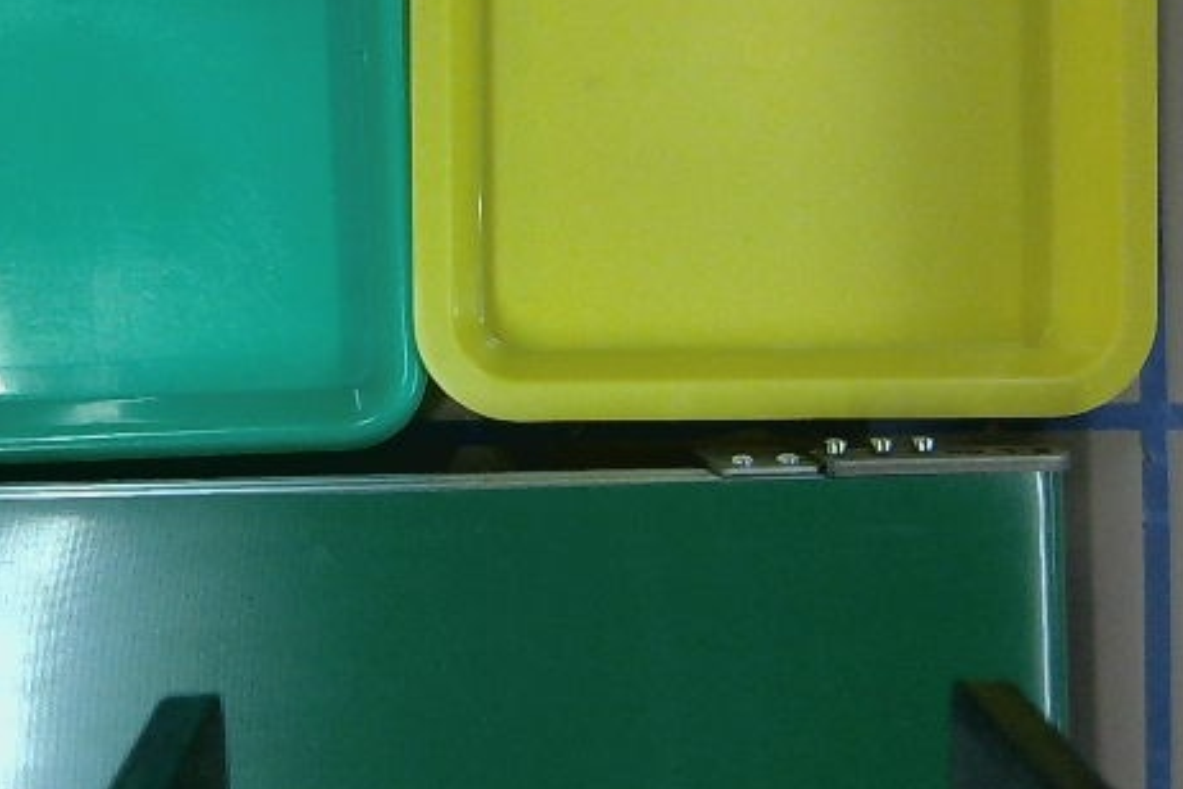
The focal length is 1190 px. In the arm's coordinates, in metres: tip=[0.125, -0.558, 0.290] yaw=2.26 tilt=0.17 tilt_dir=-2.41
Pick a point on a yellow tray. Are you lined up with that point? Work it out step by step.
Yellow tray: pixel (784, 121)
Where the gripper would land: (538, 507)
Error right in the image ≈ 0.098 m
Error up in the image ≈ 0.136 m
Image right, in the arm's axes = (cos(yaw), sin(yaw)) = (cos(2.26), sin(2.26)) = (-0.636, 0.772)
Image up, in the arm's axes = (-sin(yaw), cos(yaw)) = (-0.772, -0.636)
Move = error right * image right + error up * image up = 0.098 * (-0.636, 0.772) + 0.136 * (-0.772, -0.636) = (-0.167, -0.011) m
Goal = tip + move = (0.125, -0.558) + (-0.167, -0.011) = (-0.042, -0.569) m
Distance to move = sqrt((-0.167)^2 + (-0.011)^2) = 0.167 m
Lined up (within 0.02 m)? 0.167 >= 0.02, so no
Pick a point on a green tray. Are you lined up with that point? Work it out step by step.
Green tray: pixel (62, 6)
Where the gripper would land: (538, 507)
Error right in the image ≈ -0.176 m
Error up in the image ≈ 0.185 m
Image right, in the arm's axes = (cos(yaw), sin(yaw)) = (cos(2.26), sin(2.26)) = (-0.636, 0.772)
Image up, in the arm's axes = (-sin(yaw), cos(yaw)) = (-0.772, -0.636)
Move = error right * image right + error up * image up = -0.176 * (-0.636, 0.772) + 0.185 * (-0.772, -0.636) = (-0.031, -0.254) m
Goal = tip + move = (0.125, -0.558) + (-0.031, -0.254) = (0.094, -0.812) m
Distance to move = sqrt((-0.031)^2 + (-0.254)^2) = 0.256 m
Lined up (within 0.02 m)? 0.256 >= 0.02, so no
